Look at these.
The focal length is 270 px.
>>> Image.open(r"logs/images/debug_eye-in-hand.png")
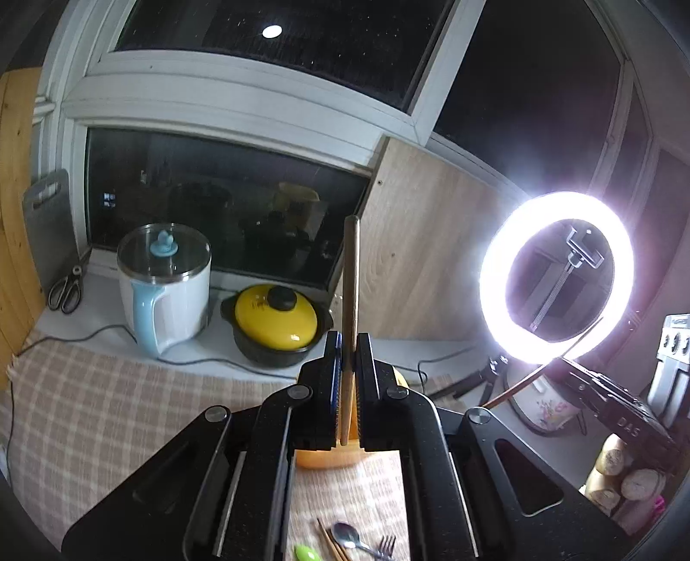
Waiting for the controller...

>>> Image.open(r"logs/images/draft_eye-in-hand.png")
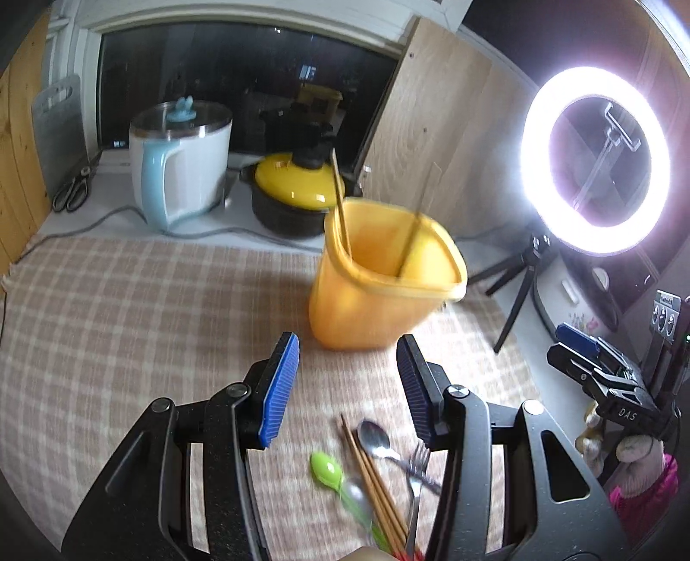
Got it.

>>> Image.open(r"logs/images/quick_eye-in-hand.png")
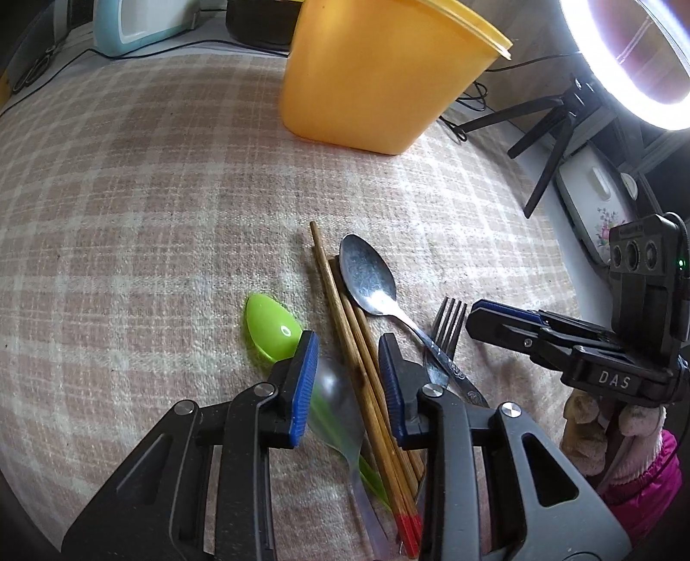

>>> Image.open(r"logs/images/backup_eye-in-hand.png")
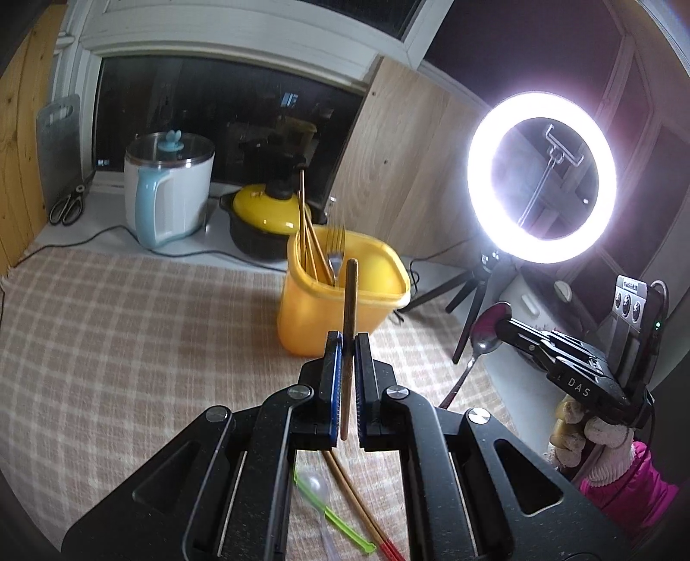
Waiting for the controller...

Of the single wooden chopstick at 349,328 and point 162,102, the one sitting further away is point 162,102.
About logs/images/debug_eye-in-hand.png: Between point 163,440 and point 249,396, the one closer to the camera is point 163,440.
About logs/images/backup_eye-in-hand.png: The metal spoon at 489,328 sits 21 cm from the camera.
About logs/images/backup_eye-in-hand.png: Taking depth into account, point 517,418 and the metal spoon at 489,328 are 36 cm apart.
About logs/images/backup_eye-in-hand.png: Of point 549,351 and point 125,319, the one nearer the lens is point 549,351.
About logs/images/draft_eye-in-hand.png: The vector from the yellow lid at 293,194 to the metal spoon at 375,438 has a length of 32 cm.
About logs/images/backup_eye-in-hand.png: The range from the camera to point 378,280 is 36 cm.
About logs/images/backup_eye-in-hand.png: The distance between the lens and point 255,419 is 7 cm.
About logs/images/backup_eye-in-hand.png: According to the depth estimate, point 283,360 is 33 cm from the camera.
